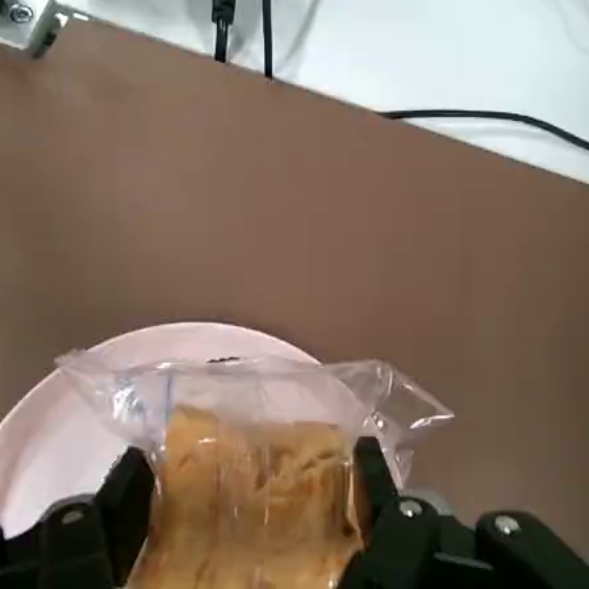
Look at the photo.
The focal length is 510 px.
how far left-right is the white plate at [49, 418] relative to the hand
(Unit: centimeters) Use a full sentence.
The sideways correction needed to align the end effector with the white plate at [49, 418] is 9.4 centimetres to the left.

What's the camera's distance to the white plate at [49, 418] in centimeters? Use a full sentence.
The depth at the white plate at [49, 418] is 21.8 centimetres.

